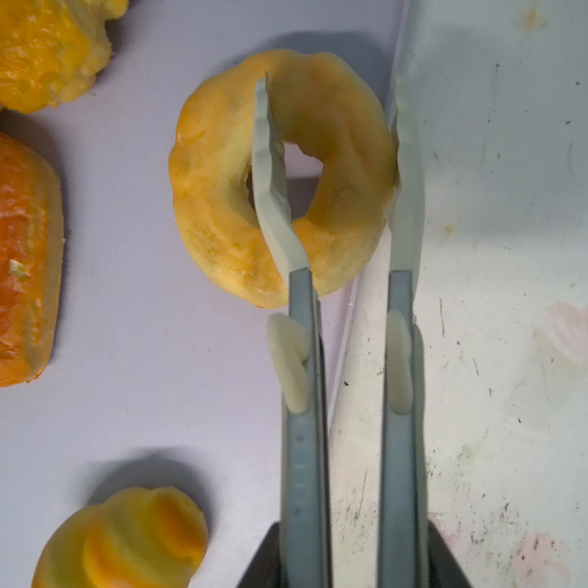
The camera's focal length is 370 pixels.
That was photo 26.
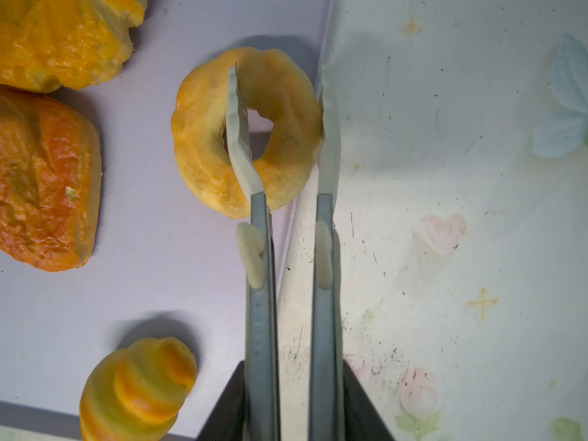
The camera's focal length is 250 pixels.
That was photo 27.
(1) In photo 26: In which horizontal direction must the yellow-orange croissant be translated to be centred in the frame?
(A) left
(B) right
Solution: (B)
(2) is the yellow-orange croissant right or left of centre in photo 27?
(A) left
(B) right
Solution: (A)
